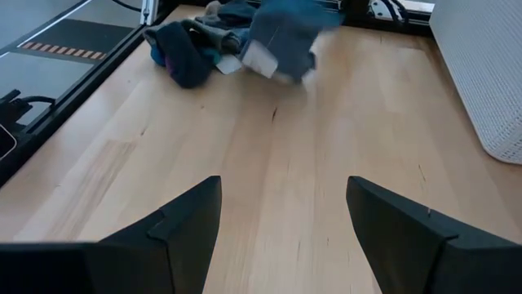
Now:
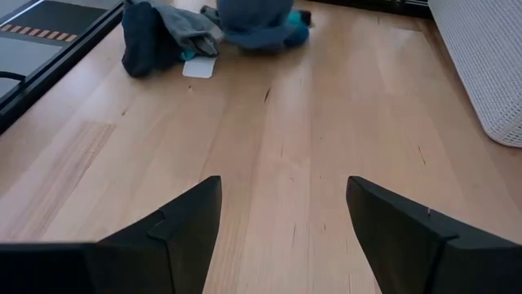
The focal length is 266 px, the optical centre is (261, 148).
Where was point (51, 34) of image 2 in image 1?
[69, 51]
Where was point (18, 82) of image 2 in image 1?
[49, 104]
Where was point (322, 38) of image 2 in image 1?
[326, 57]
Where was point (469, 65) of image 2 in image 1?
[468, 84]
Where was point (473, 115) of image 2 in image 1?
[473, 132]
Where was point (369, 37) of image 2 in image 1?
[372, 56]
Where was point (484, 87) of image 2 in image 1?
[482, 106]
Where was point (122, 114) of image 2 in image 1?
[141, 134]
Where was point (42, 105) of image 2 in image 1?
[69, 126]
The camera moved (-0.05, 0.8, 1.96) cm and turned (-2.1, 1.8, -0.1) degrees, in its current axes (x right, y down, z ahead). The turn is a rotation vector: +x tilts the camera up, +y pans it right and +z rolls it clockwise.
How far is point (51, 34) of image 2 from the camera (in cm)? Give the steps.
Match in image 1: (69, 51)
Lens distortion: small
Corrected for the turn = (69, 51) rotated by (2.1, -1.8, 0.1) degrees = (53, 37)
Parallax in y = 37 - 34 = 3 px, too small to triangulate
Depth ~ 190.8 cm
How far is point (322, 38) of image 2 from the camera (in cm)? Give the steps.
Match in image 1: (326, 57)
Lens distortion: small
Corrected for the turn = (326, 57) rotated by (2.1, -1.8, 0.1) degrees = (318, 47)
Parallax in y = 47 - 38 = 9 px, too small to triangulate
Depth ~ 40.7 cm
